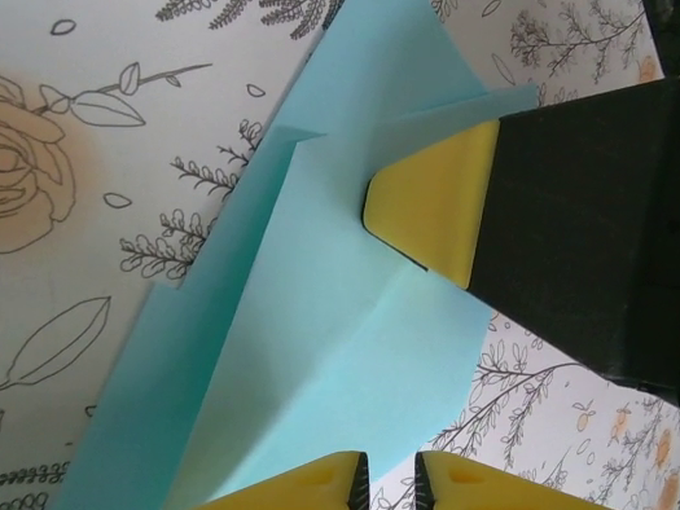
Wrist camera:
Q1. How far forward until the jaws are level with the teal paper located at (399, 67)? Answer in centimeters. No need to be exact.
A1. 8 centimeters

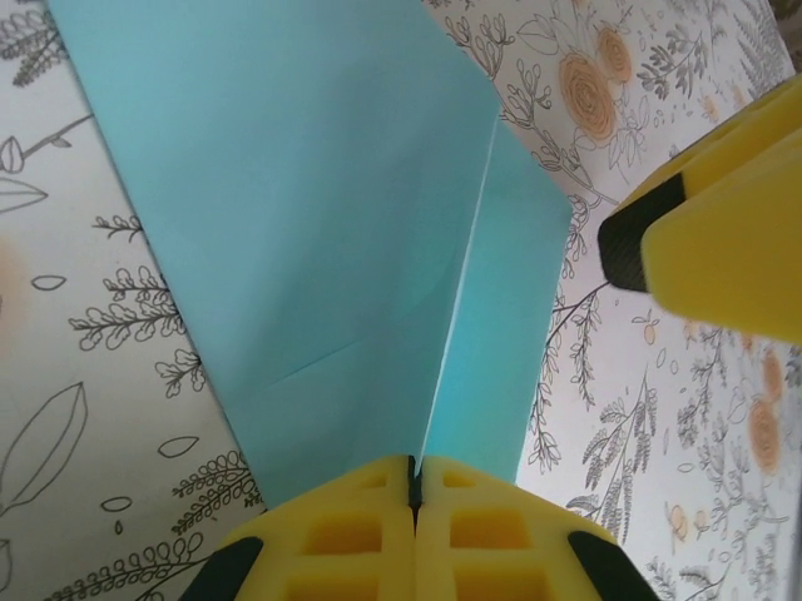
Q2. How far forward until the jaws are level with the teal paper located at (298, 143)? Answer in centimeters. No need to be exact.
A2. 5 centimeters

